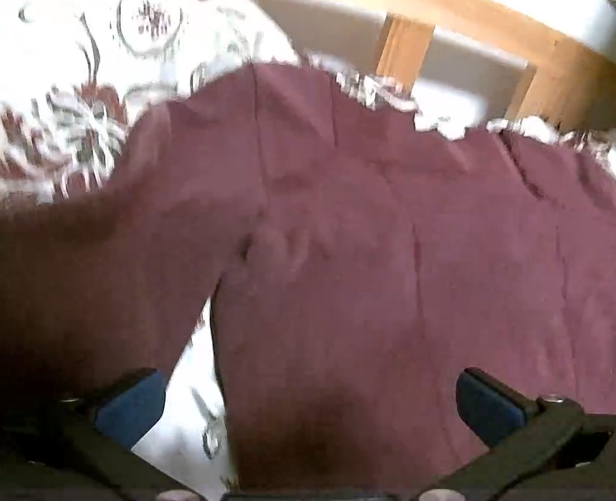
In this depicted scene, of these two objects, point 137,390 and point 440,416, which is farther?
point 440,416

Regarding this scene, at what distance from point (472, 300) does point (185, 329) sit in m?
0.174

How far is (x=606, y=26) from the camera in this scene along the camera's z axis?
0.481 metres

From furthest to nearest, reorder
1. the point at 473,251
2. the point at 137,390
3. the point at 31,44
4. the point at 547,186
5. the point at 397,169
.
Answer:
the point at 547,186 → the point at 397,169 → the point at 473,251 → the point at 31,44 → the point at 137,390

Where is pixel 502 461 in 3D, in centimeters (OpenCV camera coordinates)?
(3.4, 3.7, 6.7)

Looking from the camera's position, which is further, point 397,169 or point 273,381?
point 397,169

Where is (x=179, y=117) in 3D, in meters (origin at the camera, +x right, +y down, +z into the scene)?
(-0.083, -0.086, 0.275)

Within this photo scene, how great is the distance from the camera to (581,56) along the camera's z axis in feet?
1.430

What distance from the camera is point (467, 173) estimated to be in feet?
1.133

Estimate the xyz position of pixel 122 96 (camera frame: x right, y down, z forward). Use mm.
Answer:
(-115, -96, 252)

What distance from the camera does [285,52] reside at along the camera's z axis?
1.192 ft

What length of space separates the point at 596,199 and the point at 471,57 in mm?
211

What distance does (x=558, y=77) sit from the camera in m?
0.452

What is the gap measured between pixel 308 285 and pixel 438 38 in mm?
335

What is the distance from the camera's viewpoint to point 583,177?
15.67 inches

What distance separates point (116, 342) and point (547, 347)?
0.249 metres

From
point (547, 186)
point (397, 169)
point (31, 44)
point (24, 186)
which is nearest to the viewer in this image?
point (24, 186)

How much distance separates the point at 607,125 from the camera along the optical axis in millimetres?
508

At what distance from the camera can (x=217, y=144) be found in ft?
0.916

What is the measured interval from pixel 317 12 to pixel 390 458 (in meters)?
0.388

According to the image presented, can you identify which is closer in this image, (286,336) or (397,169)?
(286,336)

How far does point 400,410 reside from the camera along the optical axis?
8.11 inches

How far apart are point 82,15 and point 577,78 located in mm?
527
